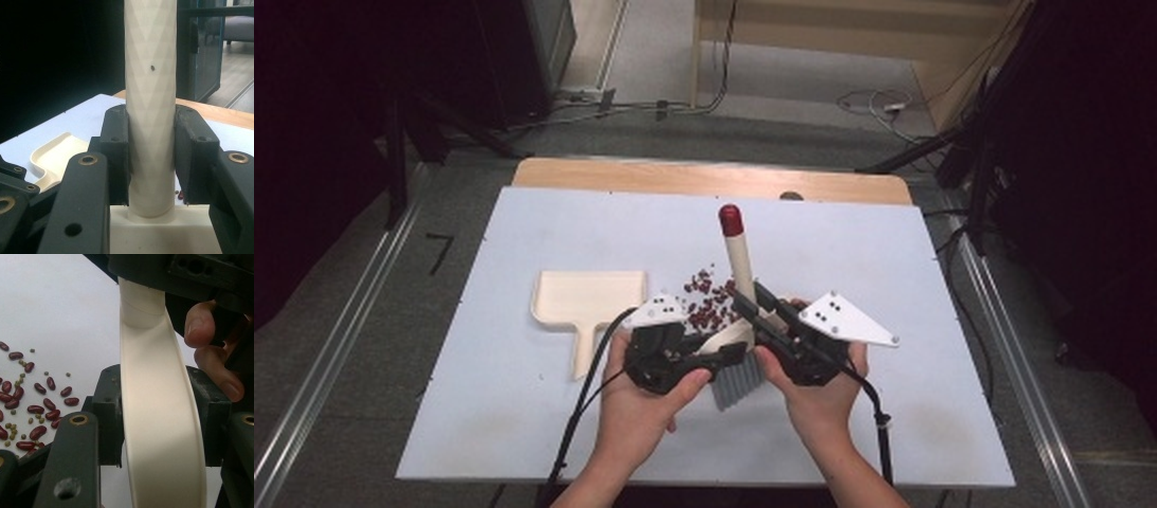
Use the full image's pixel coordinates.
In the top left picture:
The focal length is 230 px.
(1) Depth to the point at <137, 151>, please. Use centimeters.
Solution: 9.1
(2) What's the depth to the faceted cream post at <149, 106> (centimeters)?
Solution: 8.8
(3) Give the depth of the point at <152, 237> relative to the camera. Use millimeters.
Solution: 78
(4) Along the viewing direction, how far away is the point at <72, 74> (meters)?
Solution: 0.965
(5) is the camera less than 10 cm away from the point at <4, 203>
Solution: yes
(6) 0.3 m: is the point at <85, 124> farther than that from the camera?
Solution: yes
